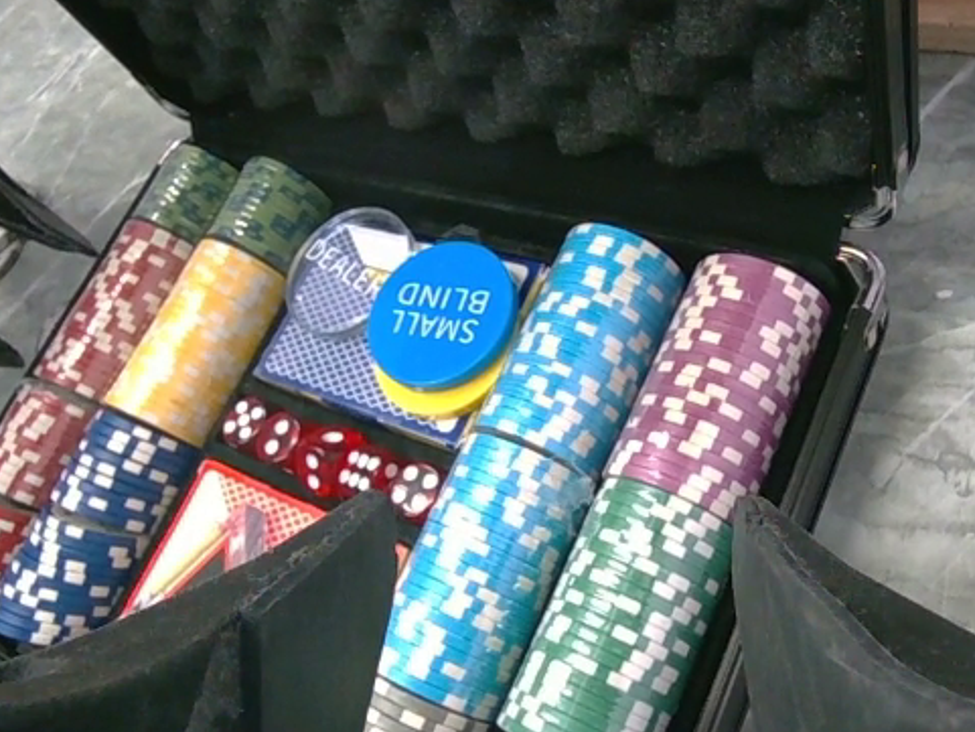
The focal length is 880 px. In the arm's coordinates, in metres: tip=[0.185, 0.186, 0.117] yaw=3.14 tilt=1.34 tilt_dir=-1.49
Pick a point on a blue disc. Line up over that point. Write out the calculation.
Blue disc: pixel (442, 315)
Where the gripper would land: (674, 602)
Gap right in the image ~ -0.069 m
Gap up in the image ~ 0.094 m
Image right, in the arm's axes = (cos(yaw), sin(yaw)) = (cos(3.14), sin(3.14)) = (-1.000, 0.002)
Image up, in the arm's axes = (-sin(yaw), cos(yaw)) = (-0.002, -1.000)
Move = gap right * image right + gap up * image up = -0.069 * (-1.000, 0.002) + 0.094 * (-0.002, -1.000) = (0.069, -0.094) m
New position = tip + move = (0.185, 0.186) + (0.069, -0.094) = (0.254, 0.092) m
Distance to move = sqrt(0.069**2 + (-0.094)**2) = 0.117 m
Lined up already (within 0.02 m)? 0.117 >= 0.02, so no
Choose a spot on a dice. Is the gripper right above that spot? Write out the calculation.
Dice: pixel (414, 489)
Where the gripper would land: (674, 602)
Gap right in the image ~ -0.083 m
Gap up in the image ~ 0.043 m
Image right, in the arm's axes = (cos(yaw), sin(yaw)) = (cos(3.14), sin(3.14)) = (-1.000, 0.002)
Image up, in the arm's axes = (-sin(yaw), cos(yaw)) = (-0.002, -1.000)
Move = gap right * image right + gap up * image up = -0.083 * (-1.000, 0.002) + 0.043 * (-0.002, -1.000) = (0.083, -0.043) m
New position = tip + move = (0.185, 0.186) + (0.083, -0.043) = (0.268, 0.143) m
Distance to move = sqrt(0.083**2 + (-0.043)**2) = 0.093 m
Lined up (within 0.02 m)? 0.093 >= 0.02, so no
